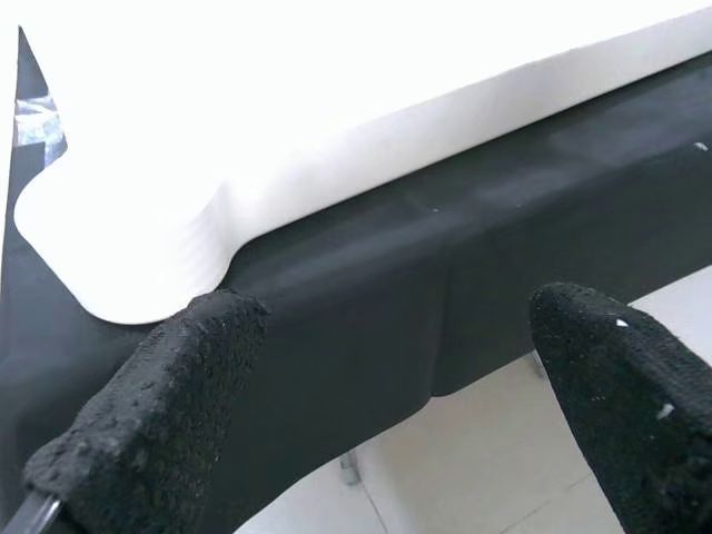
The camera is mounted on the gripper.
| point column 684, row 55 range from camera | 28.0 cm. |
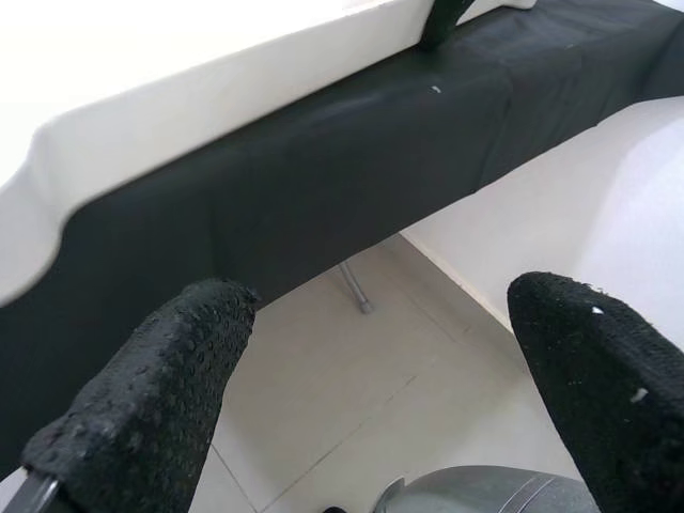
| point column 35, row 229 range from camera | 14.0 cm. |
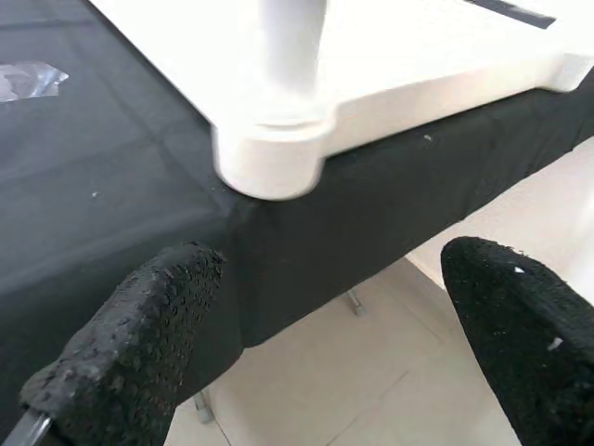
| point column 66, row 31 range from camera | 30.8 cm. |
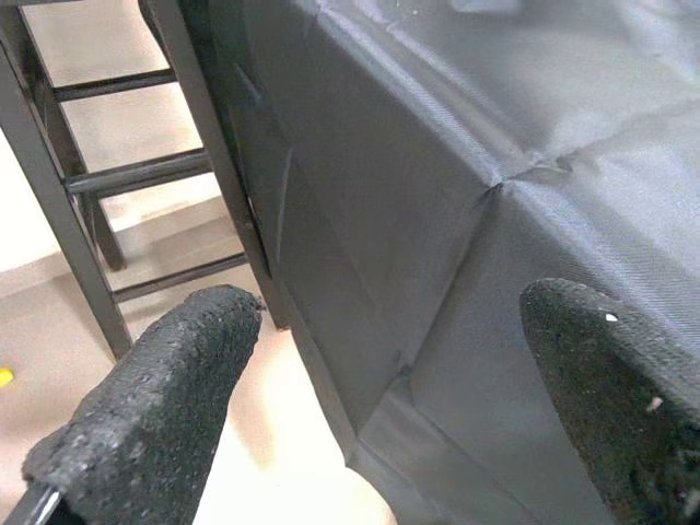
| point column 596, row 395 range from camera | 7.5 cm. |
